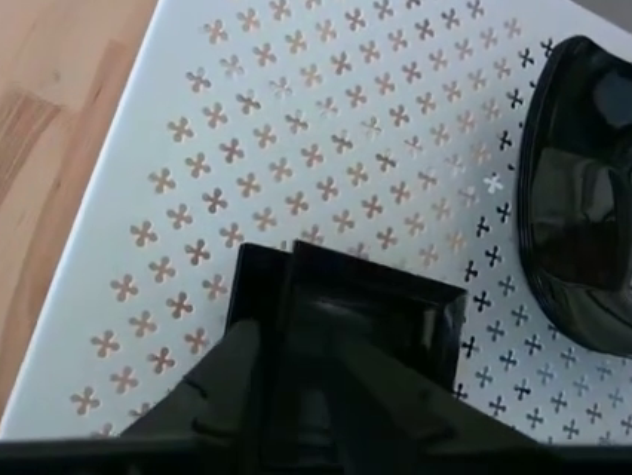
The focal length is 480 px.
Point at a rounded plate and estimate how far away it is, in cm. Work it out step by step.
Pixel: (622, 211)
Edge pixels: (620, 60), (620, 355)
Size in the image = 355 − 60 = 295 px
Actual size ≈ 9.0 cm
Depth = focal length × actual size ÷ size in the image = 480 × 9.0 ÷ 295 = 14.6 cm
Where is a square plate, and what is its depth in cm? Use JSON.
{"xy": [384, 312], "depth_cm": 12.8}
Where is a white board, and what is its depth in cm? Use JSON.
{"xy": [294, 122], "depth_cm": 14.7}
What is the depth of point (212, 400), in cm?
6.9
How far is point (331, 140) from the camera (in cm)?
15.0
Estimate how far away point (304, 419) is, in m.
0.12
